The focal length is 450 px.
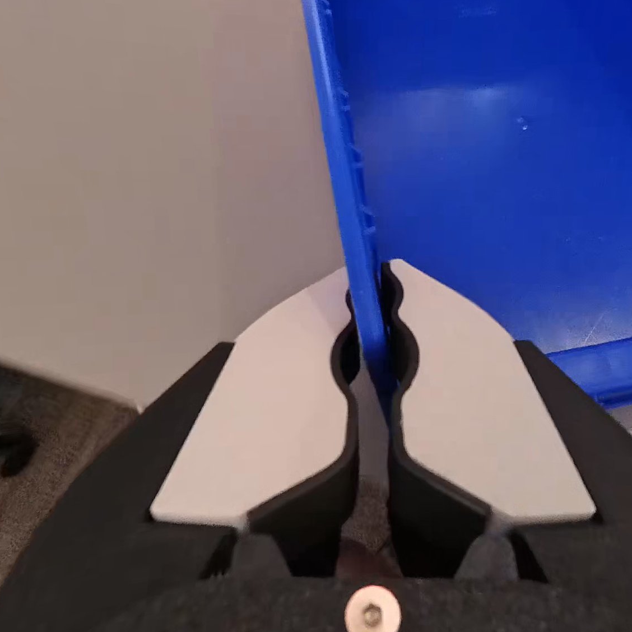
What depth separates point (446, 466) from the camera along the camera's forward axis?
6.8cm

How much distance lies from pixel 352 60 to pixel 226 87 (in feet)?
0.238

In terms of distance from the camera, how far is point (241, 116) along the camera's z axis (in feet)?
0.812

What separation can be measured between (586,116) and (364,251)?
0.639ft

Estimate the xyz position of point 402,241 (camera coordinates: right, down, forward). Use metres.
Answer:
(0.043, -0.036, 0.208)

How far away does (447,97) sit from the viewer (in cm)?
23.4

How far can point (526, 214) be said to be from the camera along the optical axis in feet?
0.666

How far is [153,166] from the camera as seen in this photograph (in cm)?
24.1

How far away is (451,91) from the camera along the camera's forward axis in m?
0.235

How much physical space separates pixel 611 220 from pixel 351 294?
0.548 ft

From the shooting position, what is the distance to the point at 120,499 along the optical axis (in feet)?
0.231

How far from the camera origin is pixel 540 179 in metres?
0.209

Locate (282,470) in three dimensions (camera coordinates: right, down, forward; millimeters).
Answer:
(-4, 23, 71)

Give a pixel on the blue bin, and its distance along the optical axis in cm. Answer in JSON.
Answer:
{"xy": [570, 172], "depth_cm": 20.8}
